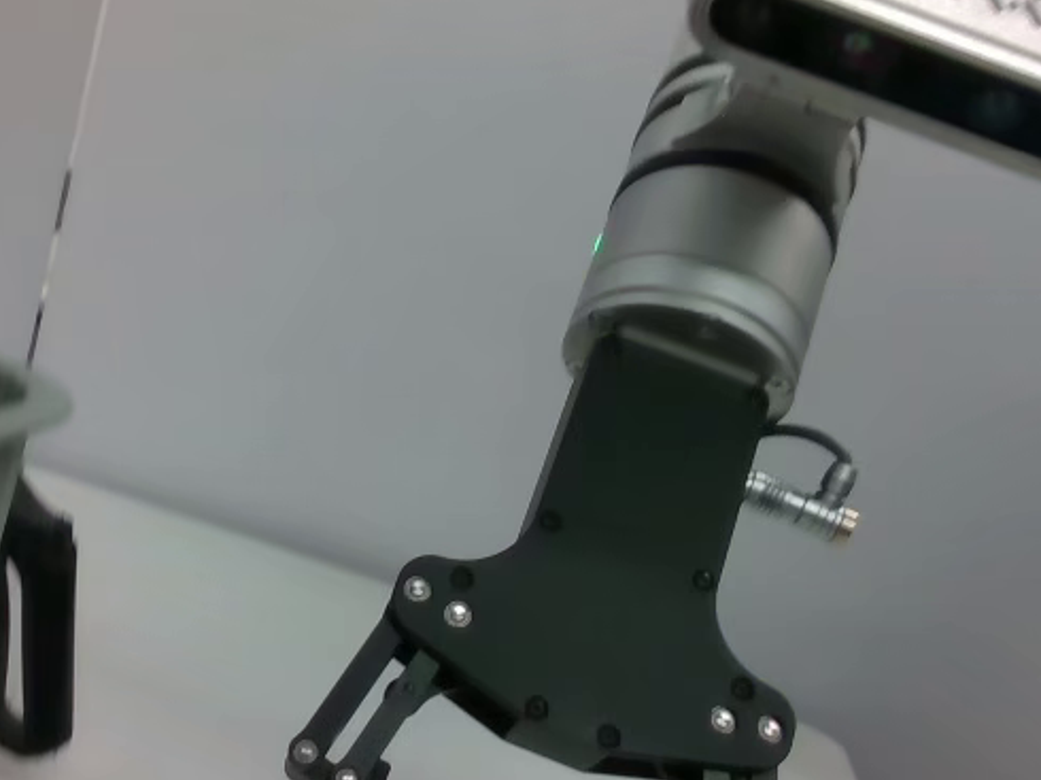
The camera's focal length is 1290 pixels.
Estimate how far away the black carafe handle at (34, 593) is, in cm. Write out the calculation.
True span ≈ 9.3 cm
Opposite edges: (13, 752), (46, 507)
Apparent span = √((46 − 13)² + (752 − 507)²) = 247 px
Depth = focal length × true span ÷ apparent span = 1290 × 9.3 ÷ 247 = 48.6 cm
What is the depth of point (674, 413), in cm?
29.7
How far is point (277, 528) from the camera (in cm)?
88.4
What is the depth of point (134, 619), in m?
0.67
